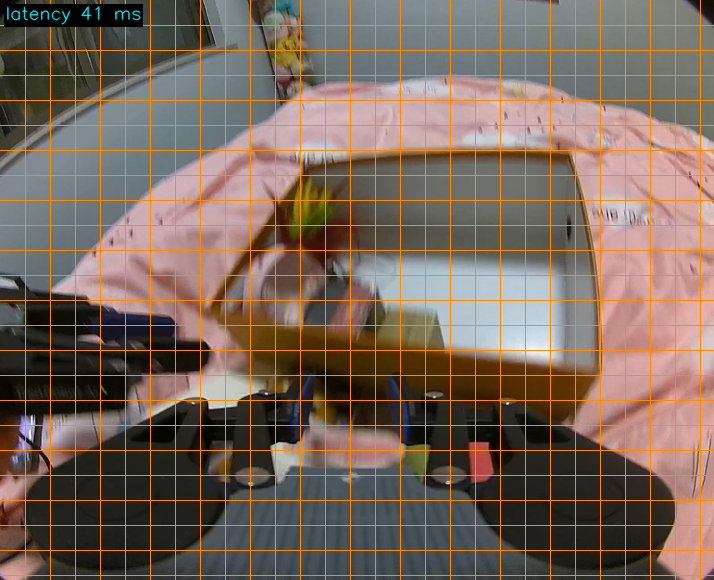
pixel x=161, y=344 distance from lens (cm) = 14.9
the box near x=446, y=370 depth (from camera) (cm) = 19.5
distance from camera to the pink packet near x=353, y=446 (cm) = 18.9
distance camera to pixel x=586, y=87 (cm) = 128.4
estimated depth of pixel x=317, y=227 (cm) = 33.2
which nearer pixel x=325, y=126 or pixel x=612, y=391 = pixel x=612, y=391
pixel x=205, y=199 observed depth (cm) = 55.6
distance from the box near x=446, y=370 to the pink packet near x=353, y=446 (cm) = 7.3
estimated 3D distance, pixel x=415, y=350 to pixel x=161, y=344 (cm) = 13.9
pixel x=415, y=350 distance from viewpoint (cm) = 18.9
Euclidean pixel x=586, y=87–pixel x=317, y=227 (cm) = 205.8
